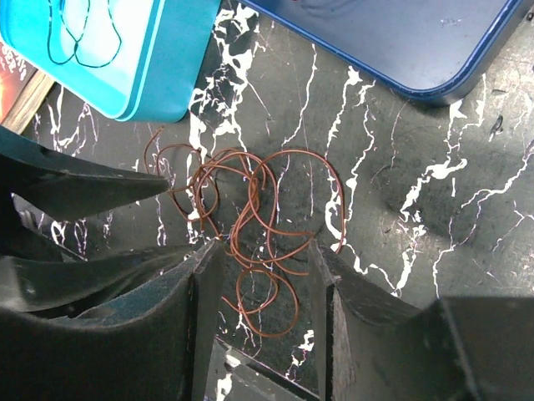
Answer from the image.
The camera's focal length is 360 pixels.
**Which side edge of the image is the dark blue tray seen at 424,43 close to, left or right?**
right

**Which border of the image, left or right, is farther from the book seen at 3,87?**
right

